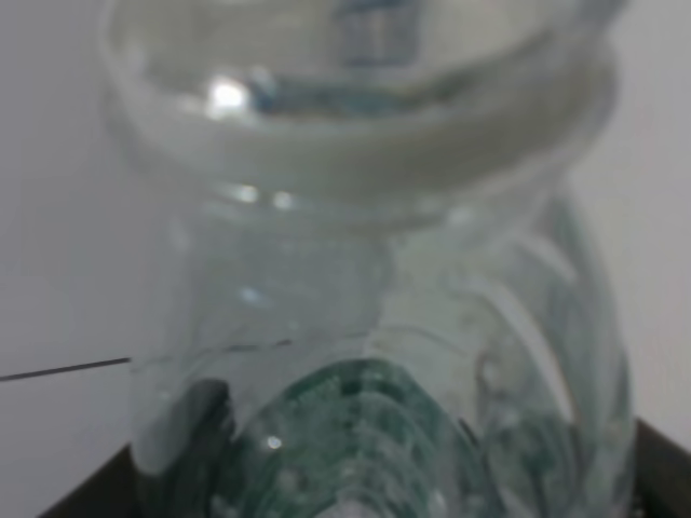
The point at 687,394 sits 7.1 inches from the camera.
